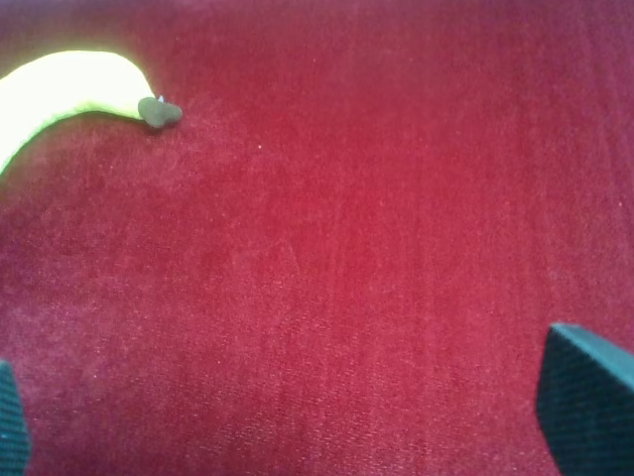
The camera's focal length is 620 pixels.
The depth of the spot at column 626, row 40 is 50.6 cm.
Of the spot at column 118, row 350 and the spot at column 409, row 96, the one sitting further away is the spot at column 409, row 96.
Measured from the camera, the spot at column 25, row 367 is 39.8 cm away.
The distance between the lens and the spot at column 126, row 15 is 59.0 cm.
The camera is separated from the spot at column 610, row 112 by 46.6 cm.
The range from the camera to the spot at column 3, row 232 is 46.0 cm.
